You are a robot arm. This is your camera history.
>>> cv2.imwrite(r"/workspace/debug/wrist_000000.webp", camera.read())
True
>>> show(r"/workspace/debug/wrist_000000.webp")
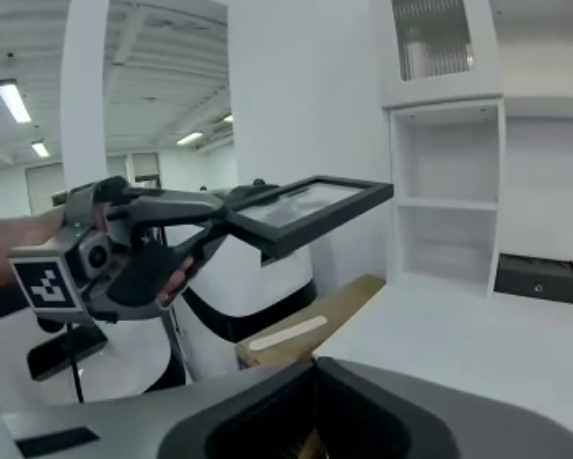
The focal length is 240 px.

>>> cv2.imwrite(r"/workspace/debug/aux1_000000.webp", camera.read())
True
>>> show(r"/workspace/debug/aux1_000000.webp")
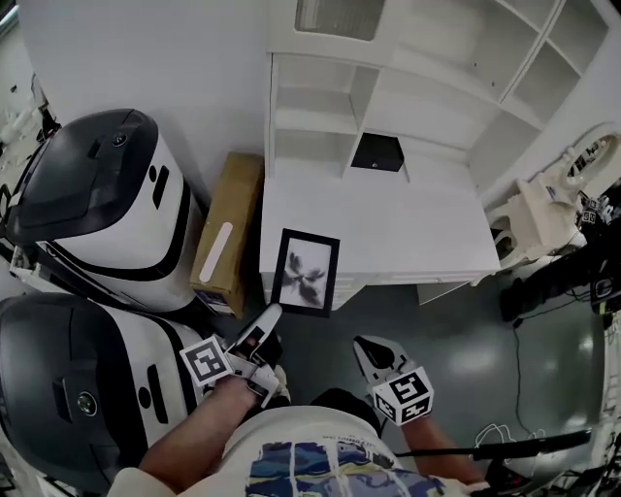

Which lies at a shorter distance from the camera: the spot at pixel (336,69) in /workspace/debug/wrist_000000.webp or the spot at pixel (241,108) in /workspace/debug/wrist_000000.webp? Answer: That would be the spot at pixel (336,69) in /workspace/debug/wrist_000000.webp.
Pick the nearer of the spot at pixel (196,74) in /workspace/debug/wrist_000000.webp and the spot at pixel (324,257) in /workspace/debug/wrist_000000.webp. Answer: The spot at pixel (324,257) in /workspace/debug/wrist_000000.webp sits closer.
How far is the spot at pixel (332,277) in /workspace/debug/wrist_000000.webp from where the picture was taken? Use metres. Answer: Approximately 1.140 m.
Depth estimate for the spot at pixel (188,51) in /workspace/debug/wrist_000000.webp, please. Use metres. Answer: Approximately 2.323 m.
